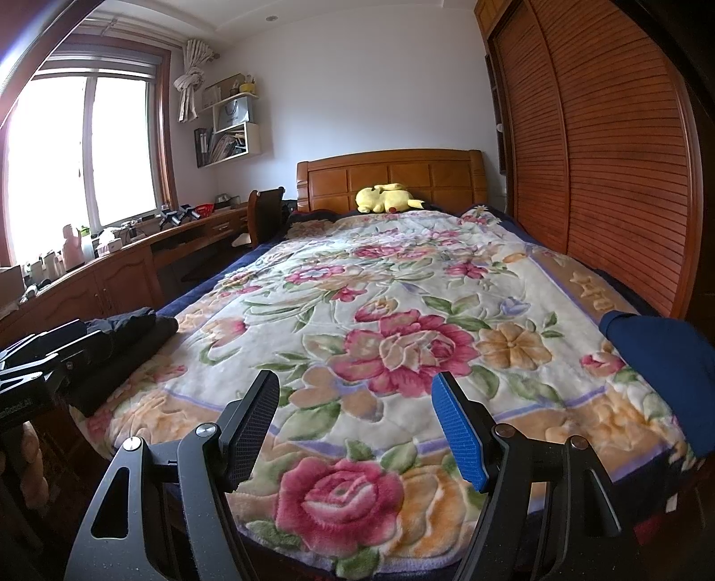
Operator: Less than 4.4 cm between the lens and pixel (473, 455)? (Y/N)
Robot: N
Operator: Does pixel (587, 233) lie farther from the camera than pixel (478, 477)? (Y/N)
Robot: Y
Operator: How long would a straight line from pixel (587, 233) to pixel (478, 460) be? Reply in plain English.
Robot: Measured point to point, pixel (587, 233) and pixel (478, 460) are 94.0 cm apart.
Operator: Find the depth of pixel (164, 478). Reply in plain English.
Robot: The depth of pixel (164, 478) is 5.6 cm.
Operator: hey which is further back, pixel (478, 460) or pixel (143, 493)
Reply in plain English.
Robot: Between pixel (478, 460) and pixel (143, 493), the object deeper in the scene is pixel (478, 460).
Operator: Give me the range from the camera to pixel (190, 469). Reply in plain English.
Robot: The scene depth at pixel (190, 469) is 5.4 cm.
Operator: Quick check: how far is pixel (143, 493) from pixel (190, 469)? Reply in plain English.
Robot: The straight-line distance between pixel (143, 493) and pixel (190, 469) is 1.5 cm.
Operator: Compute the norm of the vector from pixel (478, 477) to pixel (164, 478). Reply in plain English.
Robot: Straight-line distance, pixel (478, 477) to pixel (164, 478): 8.6 cm.
